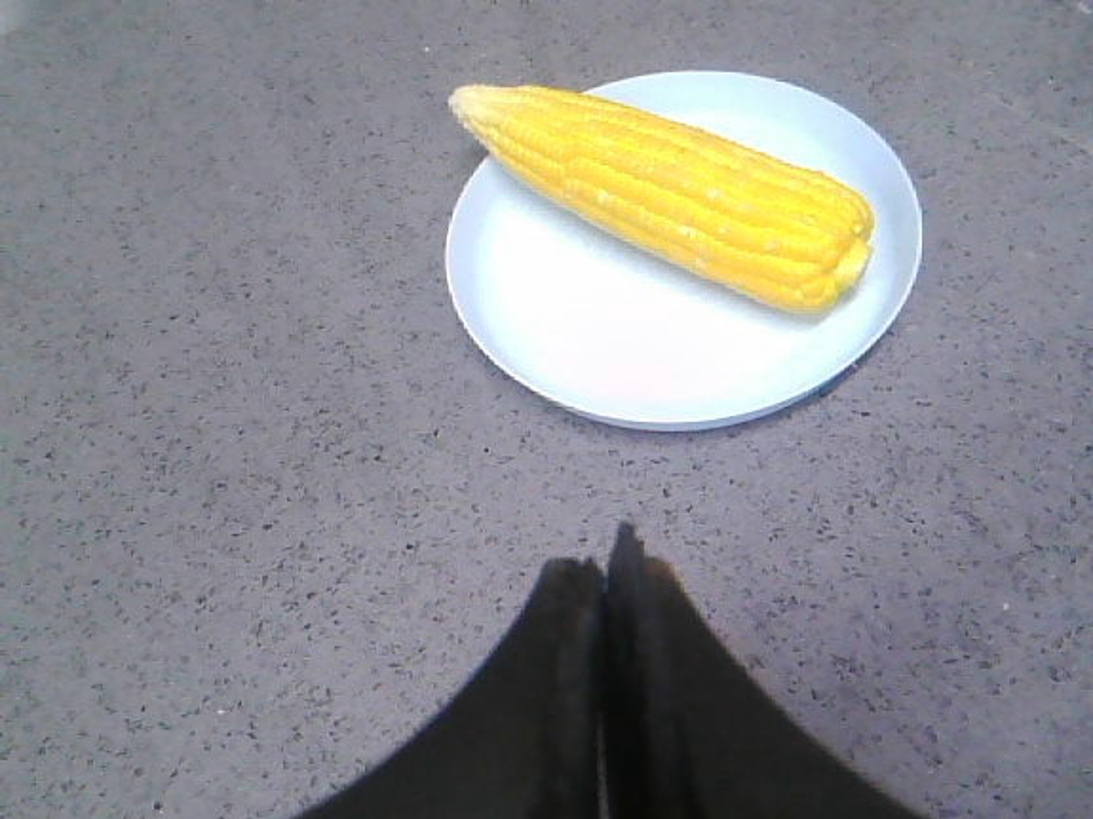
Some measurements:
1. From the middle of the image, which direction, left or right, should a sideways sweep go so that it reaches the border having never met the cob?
left
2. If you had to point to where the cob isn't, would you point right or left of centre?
left
